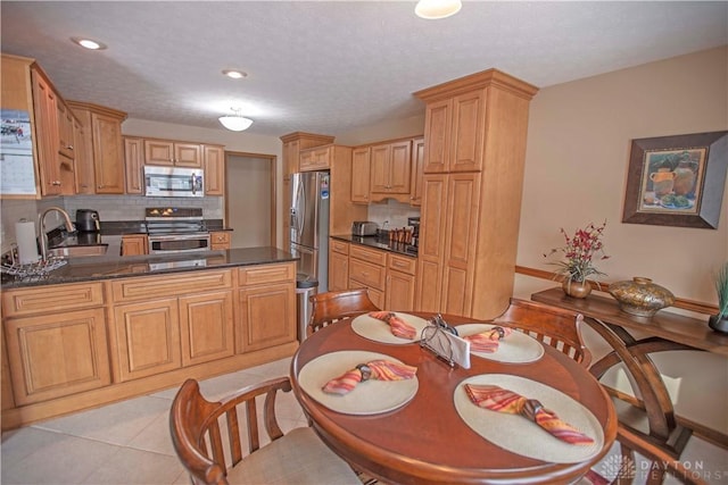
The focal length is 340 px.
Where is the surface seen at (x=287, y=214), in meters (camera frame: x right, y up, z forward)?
(-1.27, 0.47, 5.66)

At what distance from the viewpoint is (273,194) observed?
5855 millimetres

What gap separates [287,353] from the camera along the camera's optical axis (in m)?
2.93

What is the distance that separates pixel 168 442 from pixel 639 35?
3.52 metres

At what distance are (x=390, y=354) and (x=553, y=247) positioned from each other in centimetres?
213

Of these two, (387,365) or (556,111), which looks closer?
(387,365)

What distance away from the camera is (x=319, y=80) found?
279cm

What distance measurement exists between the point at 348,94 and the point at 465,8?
5.34 ft

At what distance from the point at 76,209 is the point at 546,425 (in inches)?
218

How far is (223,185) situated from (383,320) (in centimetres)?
418

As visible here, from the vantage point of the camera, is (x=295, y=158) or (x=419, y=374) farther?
(x=295, y=158)

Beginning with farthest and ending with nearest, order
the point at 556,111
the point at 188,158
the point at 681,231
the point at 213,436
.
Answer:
1. the point at 188,158
2. the point at 556,111
3. the point at 681,231
4. the point at 213,436

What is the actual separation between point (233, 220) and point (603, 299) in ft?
18.8

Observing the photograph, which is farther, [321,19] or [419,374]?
[321,19]

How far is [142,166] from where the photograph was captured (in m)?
4.51

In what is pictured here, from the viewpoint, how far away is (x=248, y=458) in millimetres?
1178

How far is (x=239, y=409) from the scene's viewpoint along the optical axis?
7.70 feet

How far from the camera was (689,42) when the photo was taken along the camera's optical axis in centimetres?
199

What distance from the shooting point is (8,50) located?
93.3 inches

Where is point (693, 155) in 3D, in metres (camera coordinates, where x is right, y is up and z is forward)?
(2.03, 0.54, 2.11)

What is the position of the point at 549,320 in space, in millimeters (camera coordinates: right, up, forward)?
(967, -408, 1780)

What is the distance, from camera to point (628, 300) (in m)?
2.07

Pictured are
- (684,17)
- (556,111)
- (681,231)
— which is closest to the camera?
(684,17)
